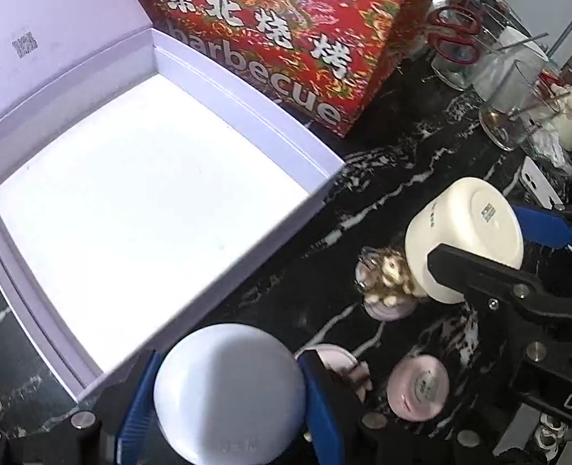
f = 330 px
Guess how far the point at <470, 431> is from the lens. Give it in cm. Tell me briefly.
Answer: The range from the camera to the point at <470, 431> is 6.7 centimeters.
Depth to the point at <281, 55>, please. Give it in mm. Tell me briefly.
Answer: From where the picture was taken, the point at <281, 55> is about 260 millimeters away.
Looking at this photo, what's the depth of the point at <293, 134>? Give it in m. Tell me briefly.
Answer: The range from the camera to the point at <293, 134> is 0.239 meters.
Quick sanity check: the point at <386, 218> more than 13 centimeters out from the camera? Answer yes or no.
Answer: Yes.
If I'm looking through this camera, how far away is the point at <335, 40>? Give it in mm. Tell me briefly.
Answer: The point at <335, 40> appears at a camera distance of 213 millimeters.
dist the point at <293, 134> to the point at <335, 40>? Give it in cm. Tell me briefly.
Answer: Going straight from the point at <293, 134> to the point at <335, 40> covers 8.0 centimeters.
